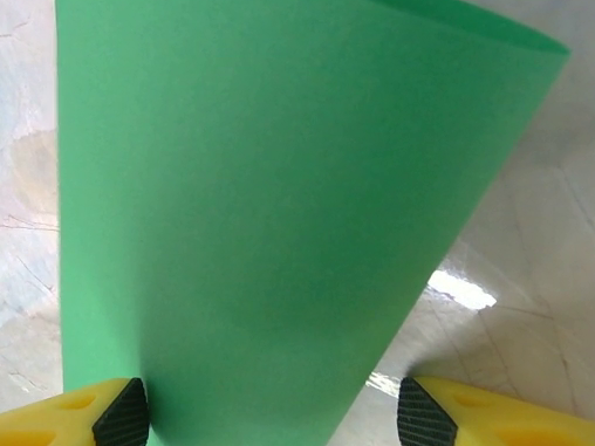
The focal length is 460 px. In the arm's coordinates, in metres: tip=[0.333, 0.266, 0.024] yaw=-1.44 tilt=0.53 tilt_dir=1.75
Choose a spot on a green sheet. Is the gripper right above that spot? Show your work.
Green sheet: pixel (288, 123)
Where the gripper would land: (282, 389)
Gap right in the picture ≈ 0.000 m
Gap up in the picture ≈ 0.055 m
Picture right, in the arm's axes = (cos(yaw), sin(yaw)) = (cos(-1.44), sin(-1.44)) = (0.130, -0.991)
Picture up, in the arm's axes = (-sin(yaw), cos(yaw)) = (0.991, 0.130)
Move = gap right × picture right + gap up × picture up = 0.000 × (0.130, -0.991) + 0.055 × (0.991, 0.130) = (0.055, 0.007) m
New position = tip + move = (0.333, 0.266) + (0.055, 0.007) = (0.388, 0.273) m
Length of the move = √(0.055² + 0.007²) = 0.055 m
Lined up (within 0.02 m)? 0.055 ≥ 0.02, so no
